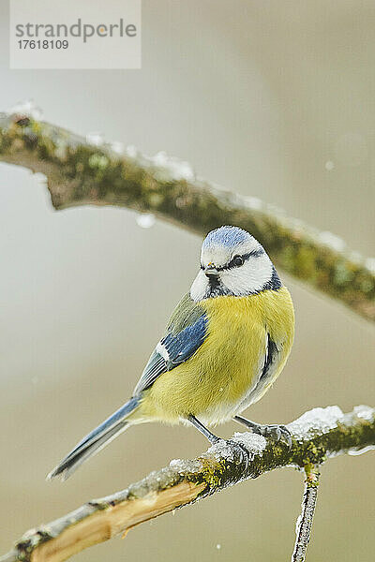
* **the bird at (210,349) length:** 10.6 cm
* **the bird at (210,349) physical width:** 5.9 cm
* **distance from camera to the bird at (210,349):** 35.3 cm
